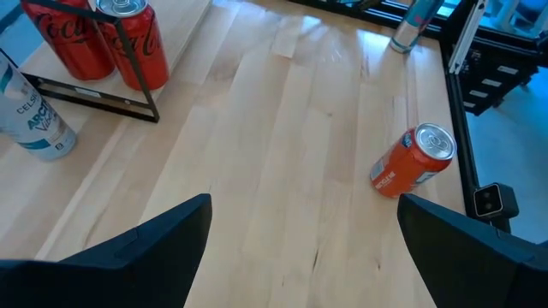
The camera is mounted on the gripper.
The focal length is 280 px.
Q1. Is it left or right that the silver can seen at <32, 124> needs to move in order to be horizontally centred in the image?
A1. Right

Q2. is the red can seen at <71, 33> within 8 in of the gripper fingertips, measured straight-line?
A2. No

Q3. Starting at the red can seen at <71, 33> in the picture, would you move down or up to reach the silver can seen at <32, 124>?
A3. Down

